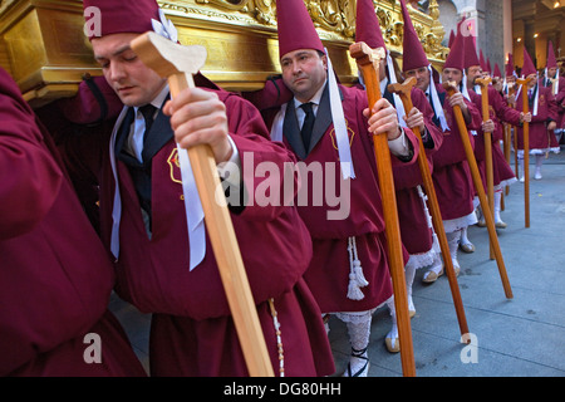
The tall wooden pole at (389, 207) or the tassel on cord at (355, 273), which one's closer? tall wooden pole
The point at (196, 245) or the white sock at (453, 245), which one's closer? point at (196, 245)
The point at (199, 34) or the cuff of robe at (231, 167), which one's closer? cuff of robe at (231, 167)
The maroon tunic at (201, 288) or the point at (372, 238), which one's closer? maroon tunic at (201, 288)
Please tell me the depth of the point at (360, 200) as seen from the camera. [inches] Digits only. 77
